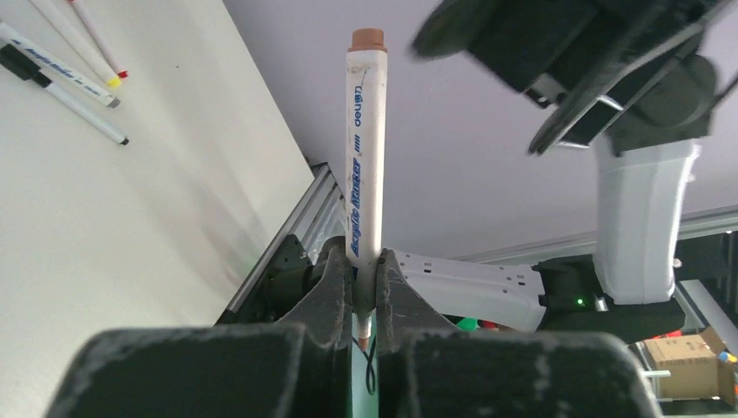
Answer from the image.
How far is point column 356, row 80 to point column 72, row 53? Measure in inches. 13.9 inches
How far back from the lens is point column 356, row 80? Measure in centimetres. 11.1 centimetres
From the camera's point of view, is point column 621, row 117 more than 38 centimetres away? no
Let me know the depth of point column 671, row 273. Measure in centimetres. 34.6 centimetres
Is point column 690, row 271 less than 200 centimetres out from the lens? yes
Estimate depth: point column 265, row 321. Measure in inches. 18.2 inches
